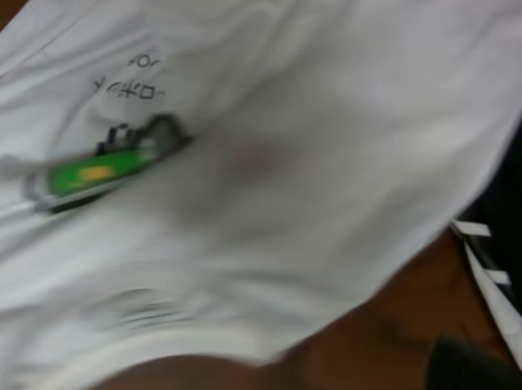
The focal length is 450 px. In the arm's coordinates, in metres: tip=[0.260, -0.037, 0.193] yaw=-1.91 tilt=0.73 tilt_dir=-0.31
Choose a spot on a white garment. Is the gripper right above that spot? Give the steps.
White garment: at (344, 71)
Where the gripper would land: (214, 353)
Gap right in the picture: about 0.096 m
Gap up in the picture: about 0.198 m
Picture right, in the arm's axes = (cos(yaw), sin(yaw)) = (cos(-1.91), sin(-1.91)) = (-0.333, -0.943)
Picture up, in the arm's axes = (-sin(yaw), cos(yaw)) = (0.943, -0.333)
Move = gap right * picture right + gap up * picture up = 0.096 * (-0.333, -0.943) + 0.198 * (0.943, -0.333) = (0.155, -0.156) m
Target = tip + move = (0.260, -0.037) + (0.155, -0.156) = (0.415, -0.193) m
Length of the move = sqrt(0.155^2 + (-0.156)^2) = 0.220 m
Lined up (within 0.02 m)? 0.220 >= 0.02, so no
